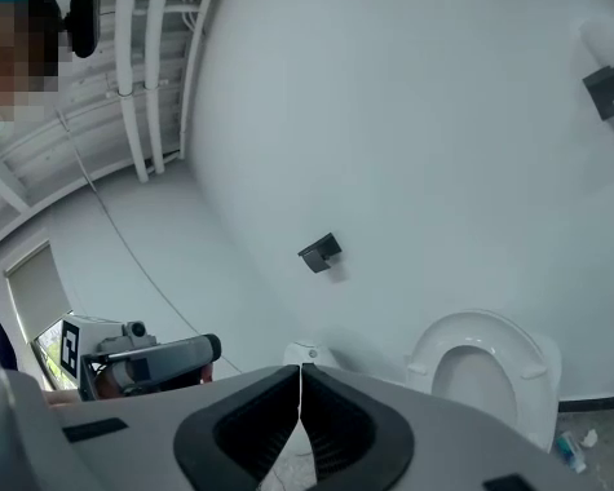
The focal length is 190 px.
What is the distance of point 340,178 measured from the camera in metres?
0.71

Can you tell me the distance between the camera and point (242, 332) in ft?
4.92

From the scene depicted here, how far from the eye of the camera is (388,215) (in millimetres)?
638

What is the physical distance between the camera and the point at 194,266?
150.0cm

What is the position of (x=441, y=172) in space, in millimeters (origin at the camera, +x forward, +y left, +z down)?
(467, -364, -207)

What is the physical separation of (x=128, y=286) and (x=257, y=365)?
1.27 meters

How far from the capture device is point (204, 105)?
1.10 metres

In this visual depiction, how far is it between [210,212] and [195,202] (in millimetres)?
173

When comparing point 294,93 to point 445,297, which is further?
point 294,93

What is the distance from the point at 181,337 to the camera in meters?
1.27

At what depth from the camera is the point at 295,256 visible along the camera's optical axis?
1.13 metres

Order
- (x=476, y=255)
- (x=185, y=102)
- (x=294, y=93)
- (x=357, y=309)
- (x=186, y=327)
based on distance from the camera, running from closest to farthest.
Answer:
1. (x=476, y=255)
2. (x=294, y=93)
3. (x=357, y=309)
4. (x=185, y=102)
5. (x=186, y=327)

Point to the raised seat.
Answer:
(485, 363)

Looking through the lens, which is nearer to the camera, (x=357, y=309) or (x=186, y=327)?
(x=357, y=309)

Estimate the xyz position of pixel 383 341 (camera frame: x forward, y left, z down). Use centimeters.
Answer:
(90.1, -40.2, 49.2)

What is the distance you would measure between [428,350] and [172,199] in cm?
205.6

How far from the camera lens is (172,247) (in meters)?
1.46

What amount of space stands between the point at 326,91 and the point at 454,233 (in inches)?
24.02
